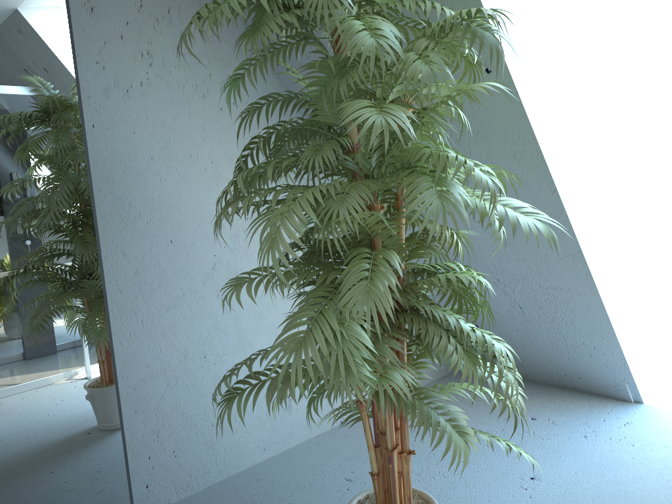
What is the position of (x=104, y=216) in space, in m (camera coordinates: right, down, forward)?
(-0.87, -0.13, 2.19)

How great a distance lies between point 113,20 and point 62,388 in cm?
138

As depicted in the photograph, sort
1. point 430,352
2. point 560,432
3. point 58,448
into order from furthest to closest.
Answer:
1. point 560,432
2. point 58,448
3. point 430,352

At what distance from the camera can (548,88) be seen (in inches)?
87.5

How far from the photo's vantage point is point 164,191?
2.35 m

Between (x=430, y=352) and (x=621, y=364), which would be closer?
(x=430, y=352)

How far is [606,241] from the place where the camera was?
2628 mm

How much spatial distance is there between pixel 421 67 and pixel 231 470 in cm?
203

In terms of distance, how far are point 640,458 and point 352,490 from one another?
4.02 ft

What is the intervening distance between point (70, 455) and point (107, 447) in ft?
0.45

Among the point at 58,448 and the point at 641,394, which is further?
the point at 641,394

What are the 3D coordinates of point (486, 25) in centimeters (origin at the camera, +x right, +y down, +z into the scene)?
(34, -52, 133)

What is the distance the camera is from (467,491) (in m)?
2.31

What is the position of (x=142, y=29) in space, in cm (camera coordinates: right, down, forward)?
(-76, -87, 227)

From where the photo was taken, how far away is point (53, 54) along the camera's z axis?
207cm

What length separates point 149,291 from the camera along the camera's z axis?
91.2 inches

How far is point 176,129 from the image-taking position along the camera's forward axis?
7.82ft

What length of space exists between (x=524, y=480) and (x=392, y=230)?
4.83 feet

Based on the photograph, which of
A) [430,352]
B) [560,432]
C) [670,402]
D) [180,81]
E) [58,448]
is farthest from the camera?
[670,402]

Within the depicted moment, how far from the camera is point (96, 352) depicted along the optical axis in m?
2.20

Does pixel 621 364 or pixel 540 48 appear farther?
pixel 621 364

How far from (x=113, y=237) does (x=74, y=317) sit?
329mm

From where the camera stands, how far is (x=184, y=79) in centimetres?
240
